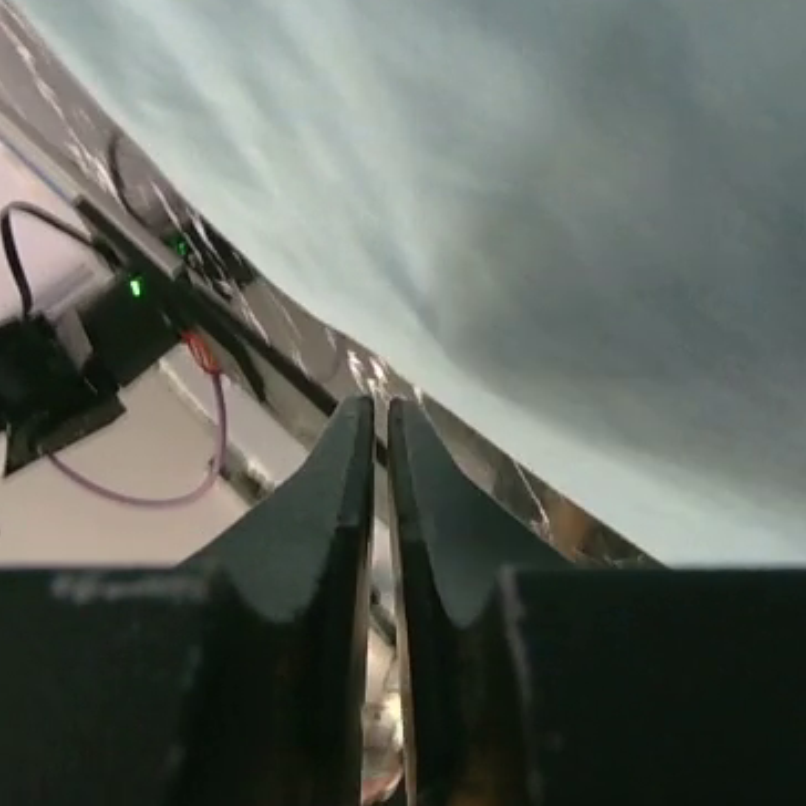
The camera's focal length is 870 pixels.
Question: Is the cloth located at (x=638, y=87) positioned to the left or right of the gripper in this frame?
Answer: Hmm, right.

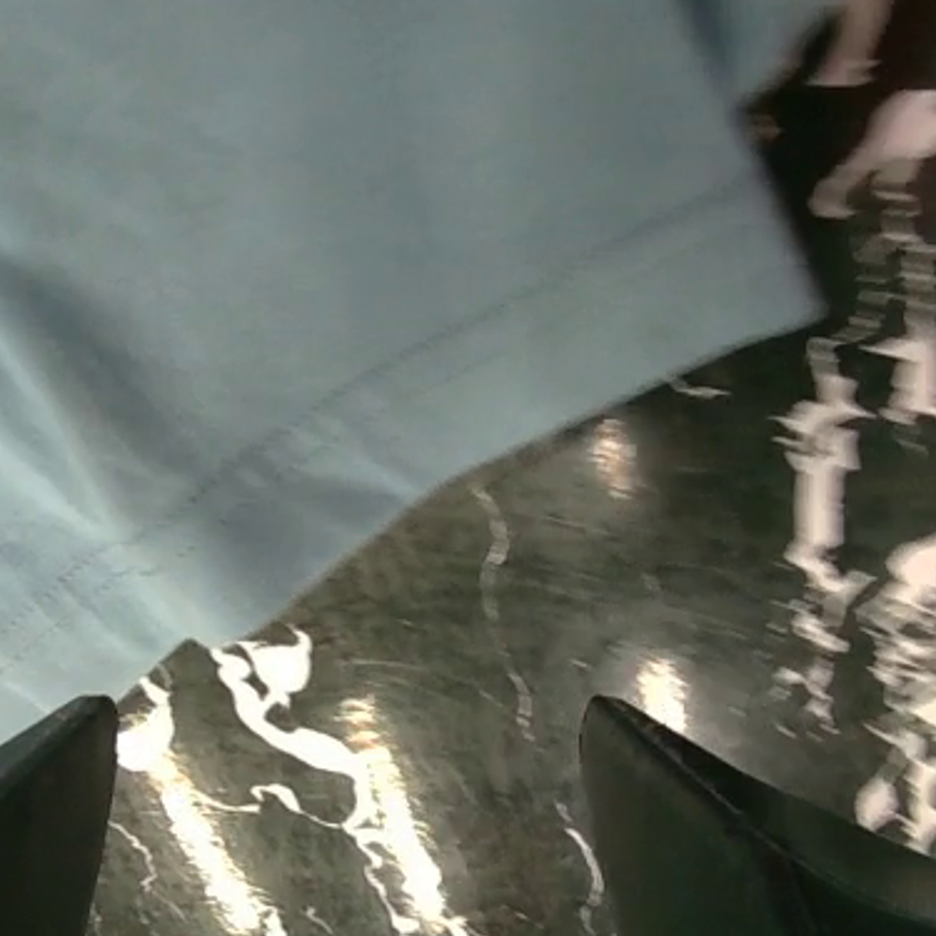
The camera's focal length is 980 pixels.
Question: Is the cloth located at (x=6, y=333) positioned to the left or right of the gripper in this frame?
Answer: Hmm, left.

